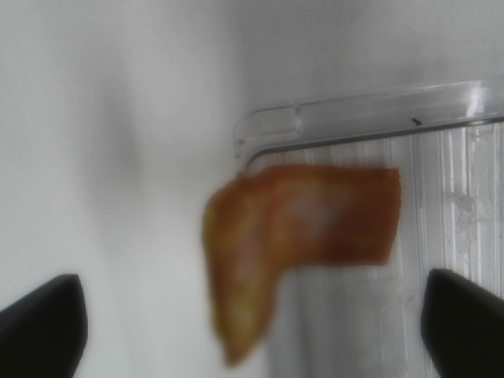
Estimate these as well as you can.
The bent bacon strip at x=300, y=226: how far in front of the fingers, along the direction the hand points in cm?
Around 6 centimetres

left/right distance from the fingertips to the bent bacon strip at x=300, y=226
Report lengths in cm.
Right 2 centimetres

